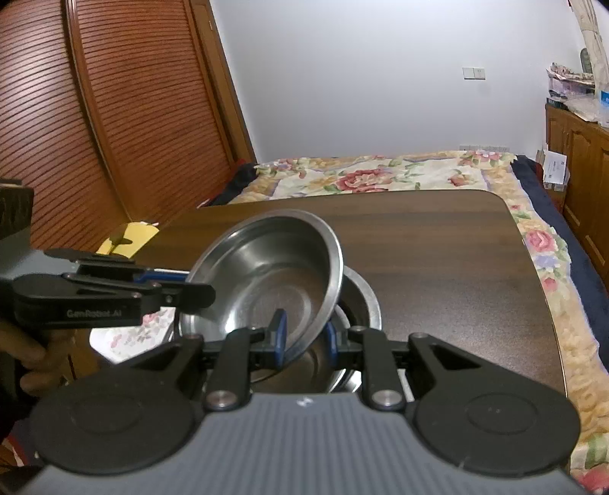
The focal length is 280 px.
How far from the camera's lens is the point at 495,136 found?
1574 millimetres

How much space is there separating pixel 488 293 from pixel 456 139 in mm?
1940

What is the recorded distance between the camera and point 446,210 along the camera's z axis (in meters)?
0.353

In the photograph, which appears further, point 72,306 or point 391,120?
point 391,120

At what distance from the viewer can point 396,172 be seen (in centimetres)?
118.8

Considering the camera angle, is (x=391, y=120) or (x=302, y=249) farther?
(x=391, y=120)

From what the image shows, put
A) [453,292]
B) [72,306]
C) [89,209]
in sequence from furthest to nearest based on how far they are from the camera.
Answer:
[89,209] → [453,292] → [72,306]

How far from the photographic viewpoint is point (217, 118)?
1.284 metres

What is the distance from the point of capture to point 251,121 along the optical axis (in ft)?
7.374

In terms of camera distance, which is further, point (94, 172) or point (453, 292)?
point (94, 172)

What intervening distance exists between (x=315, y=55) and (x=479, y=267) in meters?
2.074

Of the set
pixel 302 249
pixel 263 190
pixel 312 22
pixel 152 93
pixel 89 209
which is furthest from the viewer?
pixel 312 22

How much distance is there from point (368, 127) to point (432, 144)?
0.492 metres

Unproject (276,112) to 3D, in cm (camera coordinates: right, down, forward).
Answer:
(-24.8, -112.7, 212.2)

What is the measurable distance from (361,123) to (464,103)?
31.37 inches

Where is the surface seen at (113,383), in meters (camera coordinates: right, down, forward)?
(-0.047, 0.033, 0.051)

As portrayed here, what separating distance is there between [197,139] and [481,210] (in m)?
1.234

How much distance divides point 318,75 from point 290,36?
0.397 meters

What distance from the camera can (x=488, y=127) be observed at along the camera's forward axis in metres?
1.561

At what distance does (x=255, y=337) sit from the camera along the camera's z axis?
100 mm

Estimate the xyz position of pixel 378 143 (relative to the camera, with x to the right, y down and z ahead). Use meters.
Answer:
(0.539, -0.800, 1.975)

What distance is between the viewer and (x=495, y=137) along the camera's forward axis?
1576mm

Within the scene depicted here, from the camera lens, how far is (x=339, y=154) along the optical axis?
7.057ft
